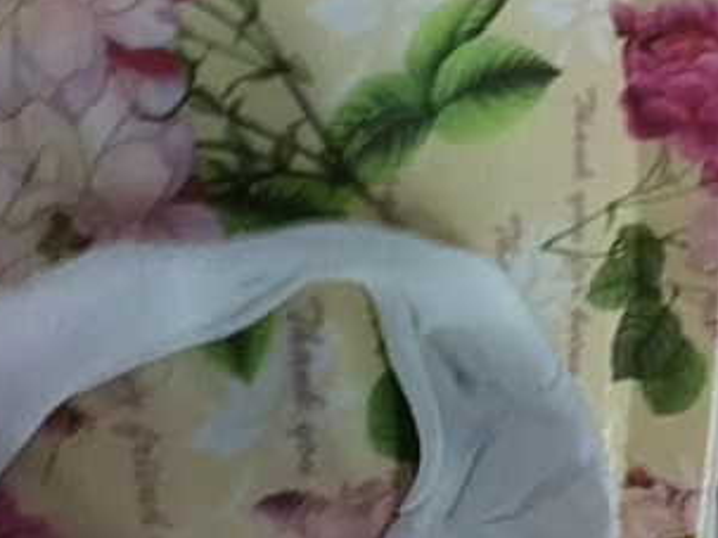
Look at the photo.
Judging by depth only, is the spot at pixel column 24, row 404 nearer to the viewer than the spot at pixel column 280, row 460? Return a boolean.
true
The dough at column 491, row 475 closer than 210 millimetres to the lens? Return a boolean.
true
Please report the distance between the lens and the spot at pixel column 430, row 212. (Unit: millimeters) A rough figure will do. Say it as you would aloud.
one hundred eighteen millimetres
How far off is the spot at pixel column 674, row 27 from whoever took this picture? (Unit: millimeters) A rough figure will do. Say it as you would aloud.
one hundred twenty-nine millimetres
